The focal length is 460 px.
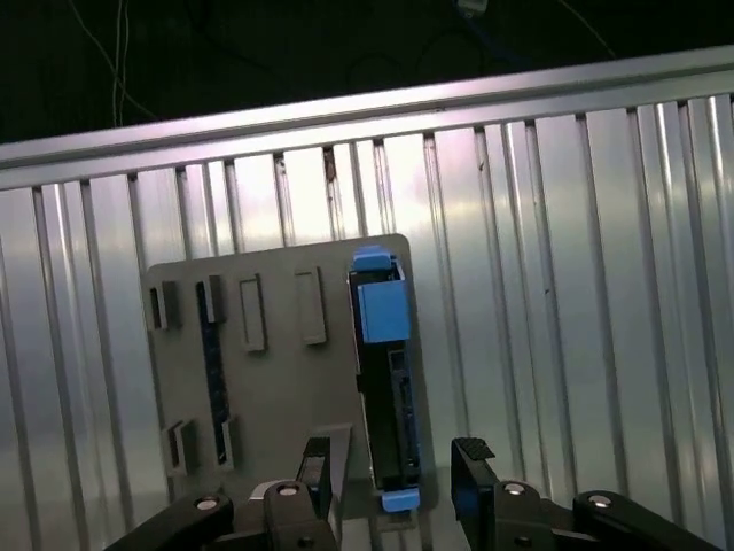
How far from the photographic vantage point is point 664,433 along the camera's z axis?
355 mm

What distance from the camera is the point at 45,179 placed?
1.198 feet

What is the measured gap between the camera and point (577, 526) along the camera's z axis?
4.27 inches

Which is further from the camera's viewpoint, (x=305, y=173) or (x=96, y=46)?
(x=96, y=46)

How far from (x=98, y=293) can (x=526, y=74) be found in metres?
0.39

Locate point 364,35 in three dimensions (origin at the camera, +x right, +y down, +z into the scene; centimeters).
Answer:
(0.0, -63.7, 117.3)

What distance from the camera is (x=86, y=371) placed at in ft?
1.21

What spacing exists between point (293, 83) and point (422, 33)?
1.176 feet

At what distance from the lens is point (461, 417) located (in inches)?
14.20

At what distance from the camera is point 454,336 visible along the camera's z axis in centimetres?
36.1

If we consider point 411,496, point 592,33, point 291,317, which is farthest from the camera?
point 592,33

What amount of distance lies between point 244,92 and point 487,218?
3.389 ft

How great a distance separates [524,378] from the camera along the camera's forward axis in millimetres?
357

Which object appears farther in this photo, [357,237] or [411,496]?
[357,237]

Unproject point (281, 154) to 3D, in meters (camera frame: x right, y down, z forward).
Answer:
(-0.066, -0.101, 0.365)

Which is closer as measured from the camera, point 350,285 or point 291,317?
point 350,285

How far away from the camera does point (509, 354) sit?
0.36 m

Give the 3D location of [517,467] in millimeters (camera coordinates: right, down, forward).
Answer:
(122, 148, 359)

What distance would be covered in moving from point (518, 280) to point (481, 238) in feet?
0.15

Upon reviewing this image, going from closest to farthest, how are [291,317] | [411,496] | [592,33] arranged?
[411,496]
[291,317]
[592,33]

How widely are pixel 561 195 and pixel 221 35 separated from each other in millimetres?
1145

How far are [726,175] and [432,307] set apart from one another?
0.25m

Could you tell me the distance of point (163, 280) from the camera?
1.167 feet
